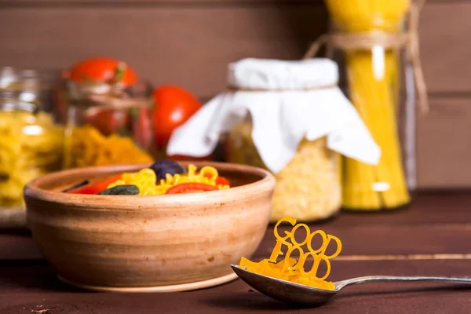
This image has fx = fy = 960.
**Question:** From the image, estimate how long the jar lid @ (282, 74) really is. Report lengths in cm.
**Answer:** 8.9

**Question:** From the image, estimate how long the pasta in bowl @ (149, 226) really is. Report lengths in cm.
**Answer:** 15.0

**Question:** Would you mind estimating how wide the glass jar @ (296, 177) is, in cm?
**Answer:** 10.6

